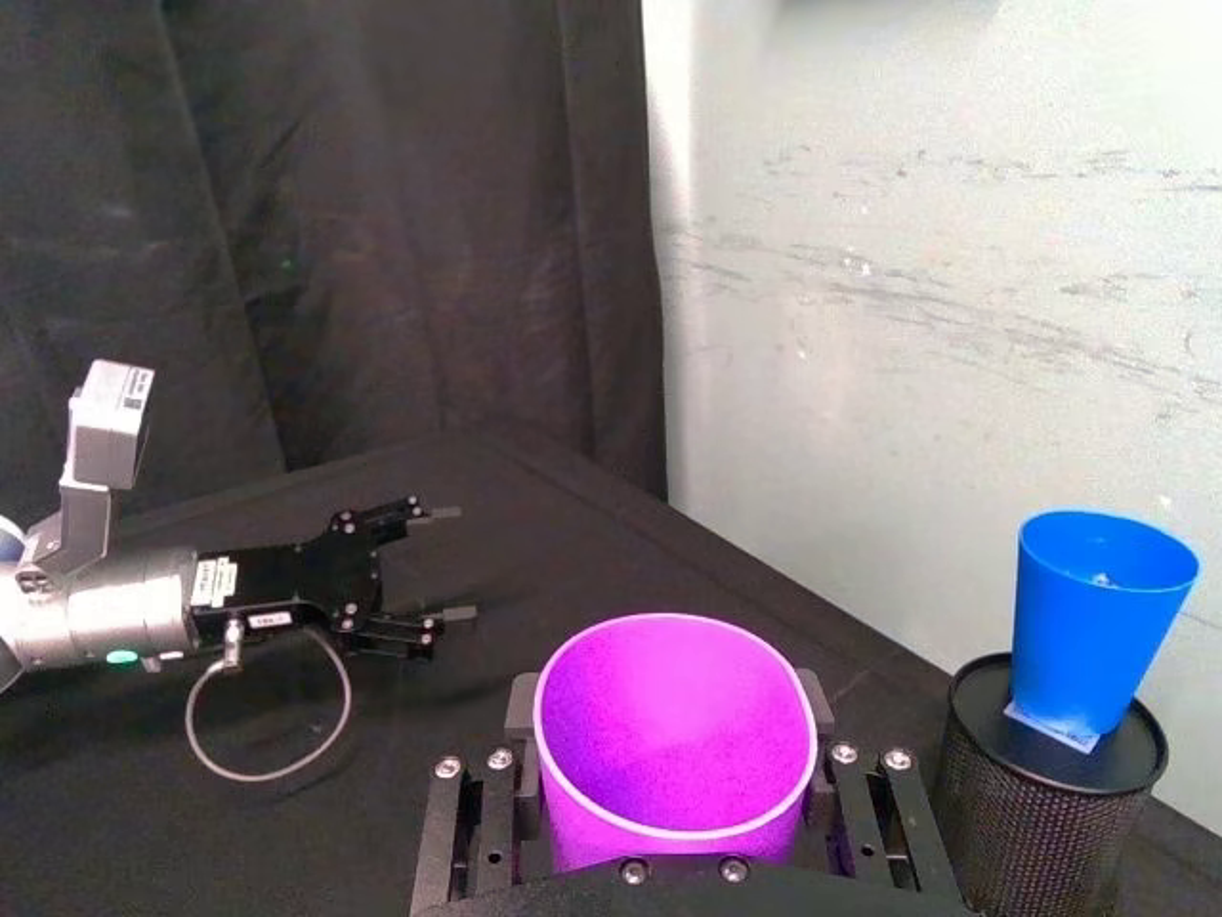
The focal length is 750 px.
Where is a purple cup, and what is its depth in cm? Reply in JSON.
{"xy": [676, 740], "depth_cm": 16.8}
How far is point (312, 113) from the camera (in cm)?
75.2
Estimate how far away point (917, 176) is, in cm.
70.4
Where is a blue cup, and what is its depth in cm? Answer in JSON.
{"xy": [1089, 639], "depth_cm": 29.1}
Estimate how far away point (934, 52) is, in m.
0.654
